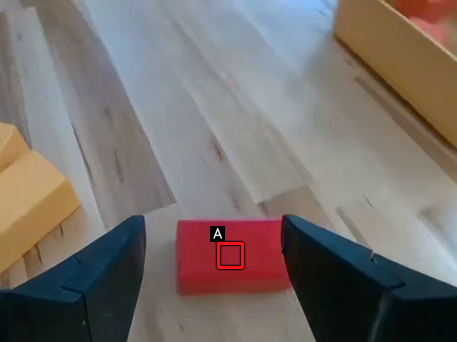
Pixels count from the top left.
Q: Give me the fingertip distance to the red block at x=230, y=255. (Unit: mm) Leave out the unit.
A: 40
